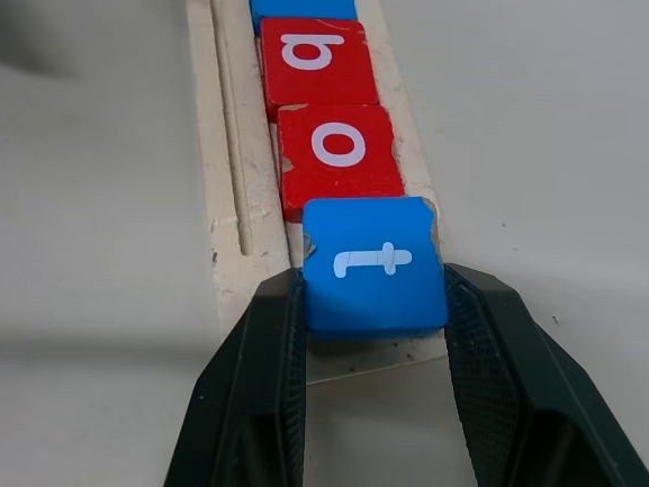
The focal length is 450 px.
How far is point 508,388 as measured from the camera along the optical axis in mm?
63

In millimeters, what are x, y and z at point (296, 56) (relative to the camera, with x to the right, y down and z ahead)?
(-7, -48, 113)

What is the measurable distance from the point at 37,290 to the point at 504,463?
9.9 centimetres

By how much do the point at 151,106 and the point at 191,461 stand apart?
0.095m

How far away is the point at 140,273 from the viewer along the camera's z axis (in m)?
0.104

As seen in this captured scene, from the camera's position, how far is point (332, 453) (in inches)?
3.66

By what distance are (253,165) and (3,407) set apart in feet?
0.239

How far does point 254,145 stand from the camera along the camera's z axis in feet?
0.362

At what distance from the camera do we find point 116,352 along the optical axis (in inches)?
3.83

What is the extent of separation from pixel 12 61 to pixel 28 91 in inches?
0.43

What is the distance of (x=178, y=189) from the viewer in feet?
0.369

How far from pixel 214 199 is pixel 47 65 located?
62 mm

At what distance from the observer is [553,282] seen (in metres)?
0.116

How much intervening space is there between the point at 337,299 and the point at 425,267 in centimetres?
2.0

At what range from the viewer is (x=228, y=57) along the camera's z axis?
0.118 meters

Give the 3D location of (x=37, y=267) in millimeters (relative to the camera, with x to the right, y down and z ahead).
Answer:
(-65, 5, 101)

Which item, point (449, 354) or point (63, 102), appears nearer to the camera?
point (449, 354)

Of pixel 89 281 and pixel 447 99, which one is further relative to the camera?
pixel 447 99

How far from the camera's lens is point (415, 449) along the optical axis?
9.4cm

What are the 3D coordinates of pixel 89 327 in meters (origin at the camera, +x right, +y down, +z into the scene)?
(-0.052, 0.019, 0.098)
